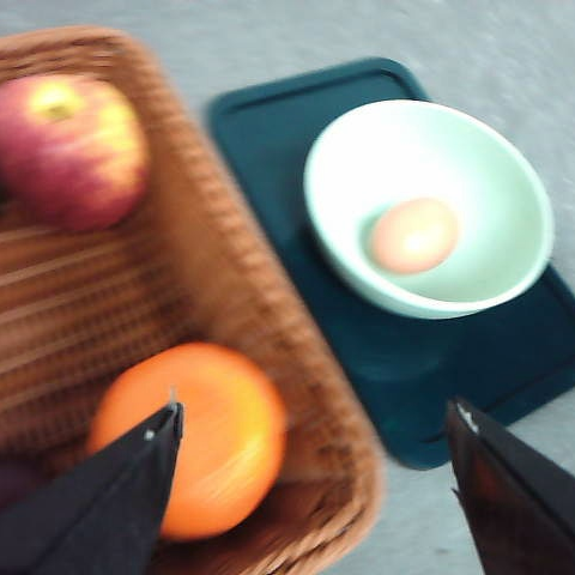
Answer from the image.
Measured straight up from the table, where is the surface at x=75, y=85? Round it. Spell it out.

Three inches

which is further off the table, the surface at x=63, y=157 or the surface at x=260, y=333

The surface at x=63, y=157

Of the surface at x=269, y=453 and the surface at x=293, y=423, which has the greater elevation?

The surface at x=269, y=453

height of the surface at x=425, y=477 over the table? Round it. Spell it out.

Zero inches

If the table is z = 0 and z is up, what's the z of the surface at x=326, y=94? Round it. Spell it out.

Zero inches

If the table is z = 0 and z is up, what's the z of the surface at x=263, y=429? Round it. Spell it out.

Three inches

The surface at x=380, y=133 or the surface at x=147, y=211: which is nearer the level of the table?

The surface at x=147, y=211

